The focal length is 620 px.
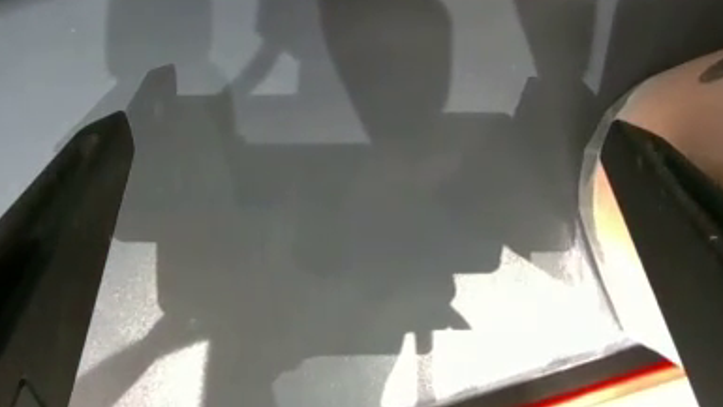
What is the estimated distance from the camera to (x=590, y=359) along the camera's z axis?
0.574ft

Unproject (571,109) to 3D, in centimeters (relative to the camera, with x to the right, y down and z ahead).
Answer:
(5.7, -2.5, 17.0)

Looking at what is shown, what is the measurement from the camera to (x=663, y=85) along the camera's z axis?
15.2 centimetres

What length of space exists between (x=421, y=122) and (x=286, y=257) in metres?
0.051

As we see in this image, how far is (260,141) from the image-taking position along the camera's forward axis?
0.537ft

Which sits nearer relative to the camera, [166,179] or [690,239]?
[690,239]

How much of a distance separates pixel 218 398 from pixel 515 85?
11.5 centimetres

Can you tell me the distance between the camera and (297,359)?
0.168m

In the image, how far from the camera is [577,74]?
0.557ft

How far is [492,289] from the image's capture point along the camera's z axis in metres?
0.172

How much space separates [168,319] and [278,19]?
0.277 feet

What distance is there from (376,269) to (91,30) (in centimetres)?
9.8

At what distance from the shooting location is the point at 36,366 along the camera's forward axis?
0.085 m

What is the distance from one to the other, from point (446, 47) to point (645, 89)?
0.051 metres

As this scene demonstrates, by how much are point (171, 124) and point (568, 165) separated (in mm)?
106

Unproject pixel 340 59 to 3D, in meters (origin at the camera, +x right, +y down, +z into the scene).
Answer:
(-0.005, -0.038, 0.164)

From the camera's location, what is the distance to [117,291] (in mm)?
162

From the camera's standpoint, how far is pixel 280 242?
166mm

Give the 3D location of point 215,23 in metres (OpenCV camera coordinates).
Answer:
(-0.038, -0.048, 0.161)

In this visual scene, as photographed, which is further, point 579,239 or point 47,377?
point 579,239

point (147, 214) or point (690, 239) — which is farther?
point (147, 214)
